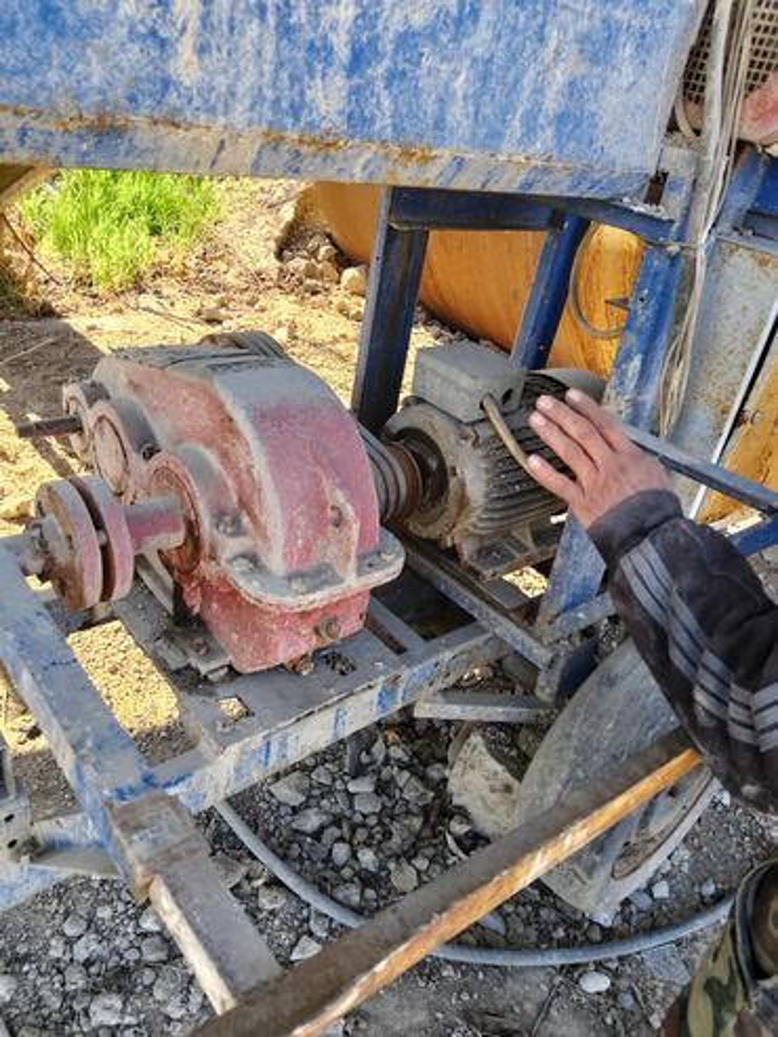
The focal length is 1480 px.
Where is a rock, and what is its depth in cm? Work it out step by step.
Pixel: (484, 785)
Edge pixels: (474, 730), (497, 836)
Span in the image = √((497 - 474)² + (836 - 730)²) = 108 px
Physical span ≈ 17.4 cm
Distance from the camera = focal length · physical span / span in the image = 1480 · 17.4 / 108 = 238.4 cm
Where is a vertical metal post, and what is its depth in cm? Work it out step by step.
Pixel: (631, 409)
Edge pixels: (560, 615), (673, 249)
Span in the image = √((673 - 560)² + (615 - 249)²) = 383 px
Physical span ≈ 52.3 cm
Distance from the camera = focal length · physical span / span in the image = 1480 · 52.3 / 383 = 202.1 cm
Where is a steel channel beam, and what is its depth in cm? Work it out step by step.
Pixel: (333, 718)
Edge pixels: (173, 794), (497, 638)
Span in the image = √((497 - 173)² + (794 - 638)²) = 360 px
Physical span ≈ 48.5 cm
Distance from the camera = focal length · physical span / span in the image = 1480 · 48.5 / 360 = 199.4 cm
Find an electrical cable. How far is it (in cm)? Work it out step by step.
Pixel: (461, 949)
Edge pixels: (217, 810), (722, 920)
Span in the image = √((722 - 217)² + (920 - 810)²) = 517 px
Physical span ≈ 79.3 cm
Distance from the camera = focal length · physical span / span in the image = 1480 · 79.3 / 517 = 227.0 cm
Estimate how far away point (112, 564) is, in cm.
179.2
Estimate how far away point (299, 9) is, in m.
1.44
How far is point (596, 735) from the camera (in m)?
2.17
